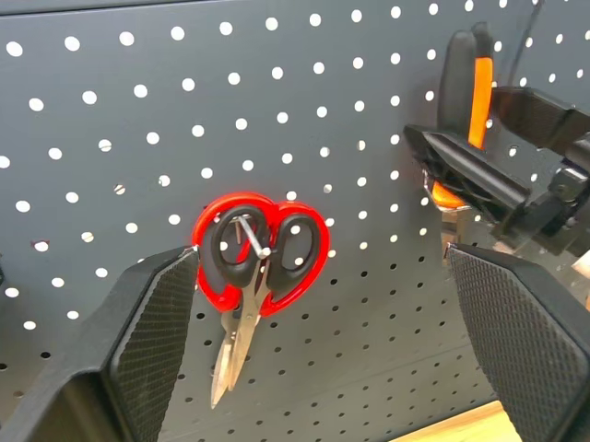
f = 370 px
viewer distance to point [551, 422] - 2.5 inches
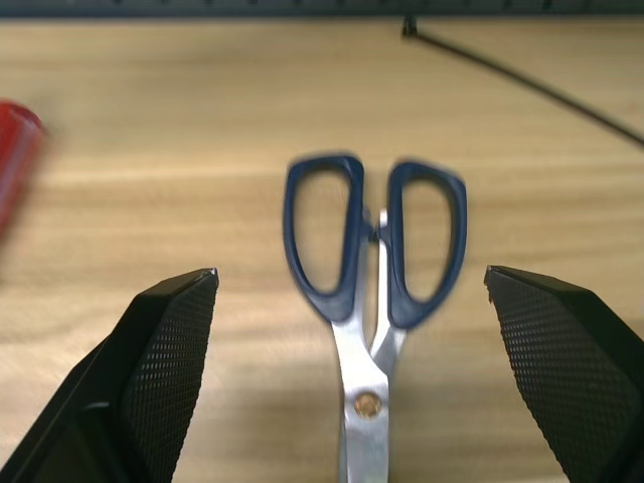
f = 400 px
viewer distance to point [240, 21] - 9.2 inches
